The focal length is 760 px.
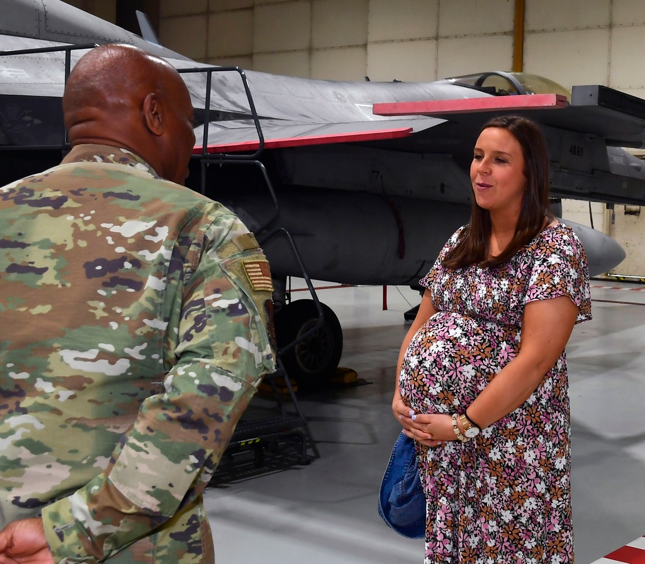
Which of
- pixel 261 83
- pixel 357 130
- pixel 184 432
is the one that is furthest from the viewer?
pixel 261 83

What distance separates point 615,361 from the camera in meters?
8.07

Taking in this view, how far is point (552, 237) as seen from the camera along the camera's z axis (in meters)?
2.25

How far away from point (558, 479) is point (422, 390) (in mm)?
478

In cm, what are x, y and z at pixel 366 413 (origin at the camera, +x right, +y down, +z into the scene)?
(34, 102, 589)

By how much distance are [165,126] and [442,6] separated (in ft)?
56.9

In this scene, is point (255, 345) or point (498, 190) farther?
point (498, 190)

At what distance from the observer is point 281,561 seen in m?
3.31

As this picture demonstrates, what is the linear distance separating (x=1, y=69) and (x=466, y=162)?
3876 mm

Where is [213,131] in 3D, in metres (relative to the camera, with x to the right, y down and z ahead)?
(-0.85, -1.18, 5.94)

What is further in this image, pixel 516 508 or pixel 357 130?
pixel 357 130

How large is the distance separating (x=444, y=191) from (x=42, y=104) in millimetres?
3392

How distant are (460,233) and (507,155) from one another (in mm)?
333

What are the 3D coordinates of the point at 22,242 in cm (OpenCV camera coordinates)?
(-52, -7, 130)

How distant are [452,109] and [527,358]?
246cm

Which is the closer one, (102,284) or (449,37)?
(102,284)

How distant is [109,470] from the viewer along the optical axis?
124 centimetres

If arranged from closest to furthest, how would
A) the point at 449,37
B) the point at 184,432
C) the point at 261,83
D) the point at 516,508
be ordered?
the point at 184,432
the point at 516,508
the point at 261,83
the point at 449,37

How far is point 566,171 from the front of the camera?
583 centimetres

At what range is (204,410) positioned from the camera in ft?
4.02

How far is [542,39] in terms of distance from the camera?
652 inches

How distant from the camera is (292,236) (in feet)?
18.6

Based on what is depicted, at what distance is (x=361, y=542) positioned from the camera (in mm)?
3514
